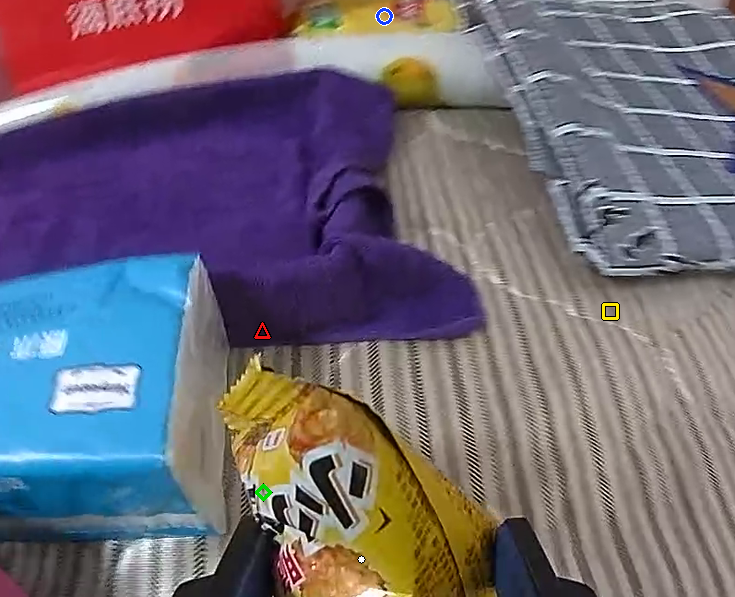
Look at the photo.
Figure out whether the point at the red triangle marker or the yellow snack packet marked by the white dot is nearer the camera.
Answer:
The yellow snack packet marked by the white dot
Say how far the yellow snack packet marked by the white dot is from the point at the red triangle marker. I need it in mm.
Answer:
145 mm
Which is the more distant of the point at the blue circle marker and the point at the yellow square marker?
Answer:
The point at the blue circle marker
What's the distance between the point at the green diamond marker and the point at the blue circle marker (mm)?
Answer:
430 mm
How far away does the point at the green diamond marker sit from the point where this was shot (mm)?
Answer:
103 mm
